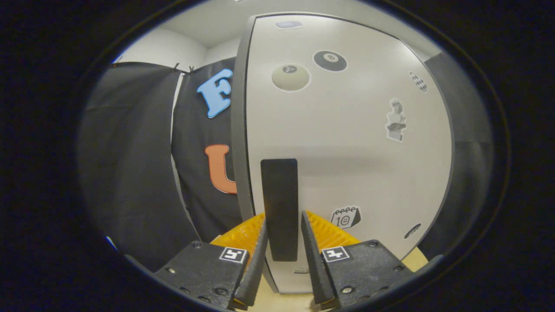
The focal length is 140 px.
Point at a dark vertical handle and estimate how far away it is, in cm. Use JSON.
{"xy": [280, 185], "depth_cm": 13.3}
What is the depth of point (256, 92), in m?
0.14
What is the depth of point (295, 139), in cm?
14.3
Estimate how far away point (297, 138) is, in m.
0.14
